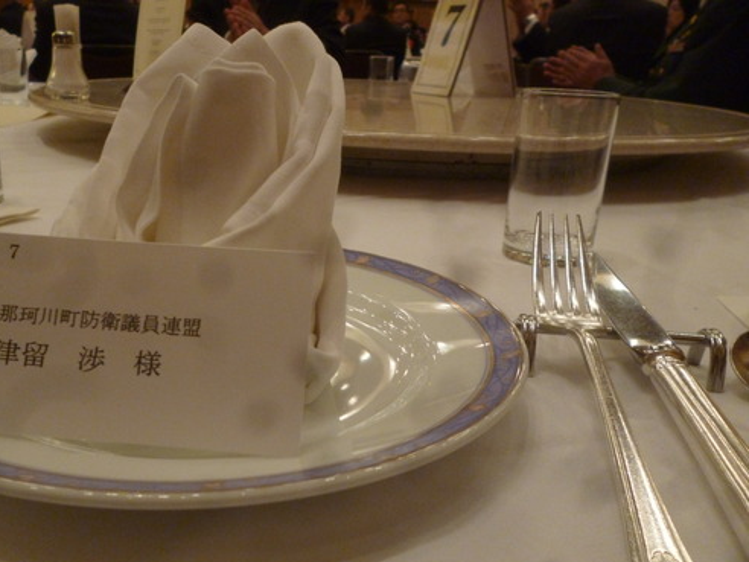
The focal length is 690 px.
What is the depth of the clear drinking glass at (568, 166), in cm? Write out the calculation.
Endpoints: (549, 89), (528, 264)
Actual span: about 10.8 cm
Apparent span = sqrt((549 - 528)^2 + (264 - 89)^2) = 176 px
Distance = focal length * actual span / apparent span = 690 * 10.8 / 176 = 42.3 cm
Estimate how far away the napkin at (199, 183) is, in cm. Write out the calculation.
Endpoints: (308, 28), (308, 400)
Actual span: about 12.6 cm
Apparent span = 400 - 28 = 372 px
Distance = focal length * actual span / apparent span = 690 * 12.6 / 372 = 23.4 cm
